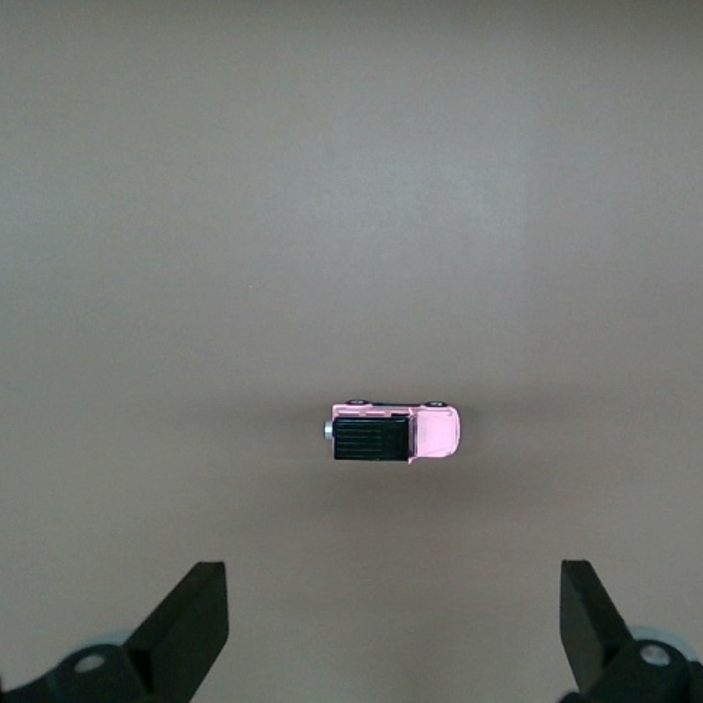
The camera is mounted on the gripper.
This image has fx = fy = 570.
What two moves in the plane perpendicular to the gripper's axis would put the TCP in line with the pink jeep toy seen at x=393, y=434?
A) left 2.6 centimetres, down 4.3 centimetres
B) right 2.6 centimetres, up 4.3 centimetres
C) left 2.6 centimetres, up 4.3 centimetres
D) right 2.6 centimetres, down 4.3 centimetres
A)

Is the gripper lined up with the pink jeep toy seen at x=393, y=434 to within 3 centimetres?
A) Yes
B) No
B)

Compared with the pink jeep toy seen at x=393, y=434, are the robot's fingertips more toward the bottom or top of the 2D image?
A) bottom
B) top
A)

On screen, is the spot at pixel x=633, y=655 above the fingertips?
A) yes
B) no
B)

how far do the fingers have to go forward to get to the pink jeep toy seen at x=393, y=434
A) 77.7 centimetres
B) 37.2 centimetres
B)

